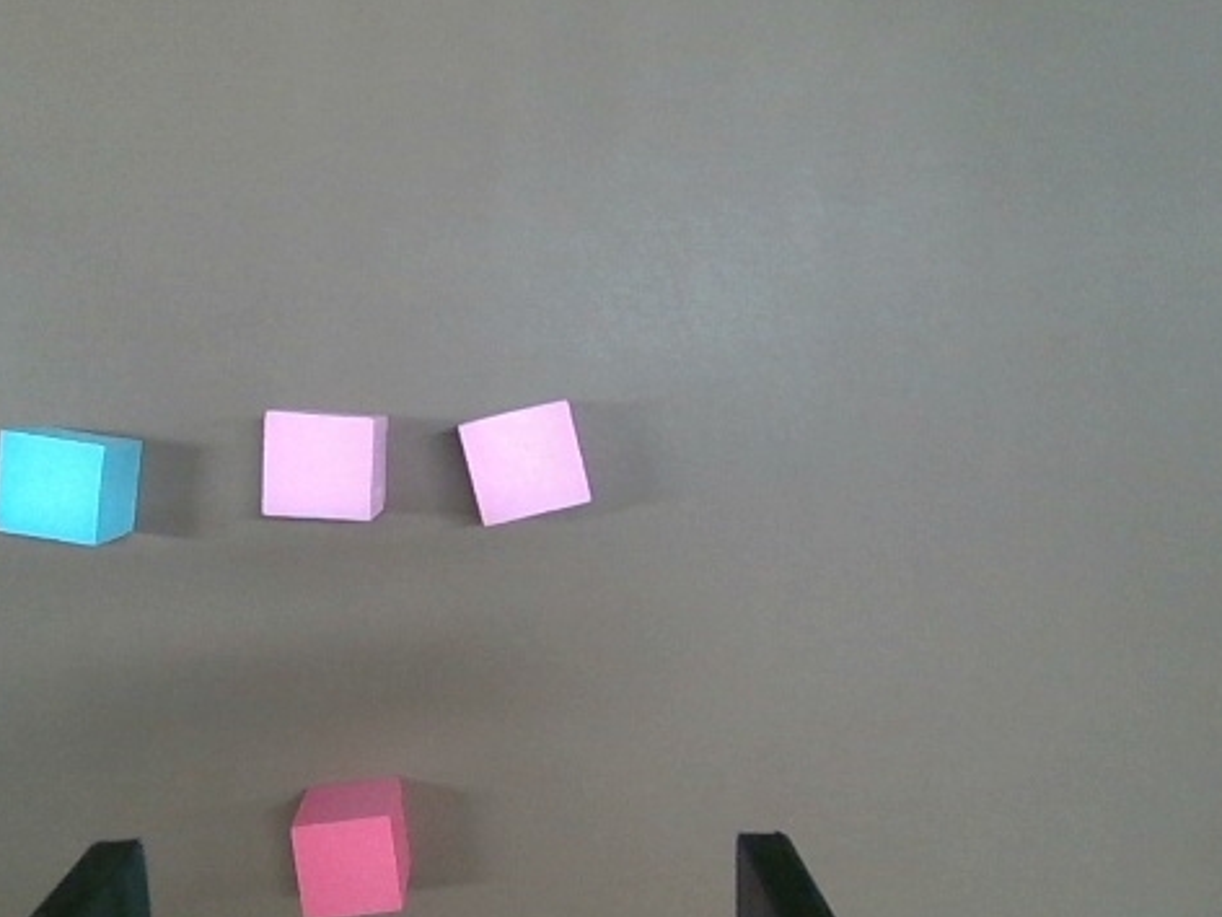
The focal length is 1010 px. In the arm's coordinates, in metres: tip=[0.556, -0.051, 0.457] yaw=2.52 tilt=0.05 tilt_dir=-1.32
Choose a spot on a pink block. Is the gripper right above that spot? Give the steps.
Pink block: at (524, 457)
Where the gripper would land: (516, 520)
Gap right in the picture ≈ 0.006 m
Gap up in the picture ≈ 0.043 m
Picture right, in the arm's axes = (cos(yaw), sin(yaw)) = (cos(2.52), sin(2.52)) = (-0.813, 0.582)
Picture up, in the arm's axes = (-sin(yaw), cos(yaw)) = (-0.582, -0.813)
Move = gap right · picture right + gap up · picture up = 0.006 · (-0.813, 0.582) + 0.043 · (-0.582, -0.813) = (-0.030, -0.031) m
Target = tip + move = (0.556, -0.051) + (-0.030, -0.031) = (0.526, -0.082) m
Length of the move = √((-0.030)² + (-0.031)²) = 0.043 m
Lined up (within 0.02 m)? 0.043 ≥ 0.02, so no
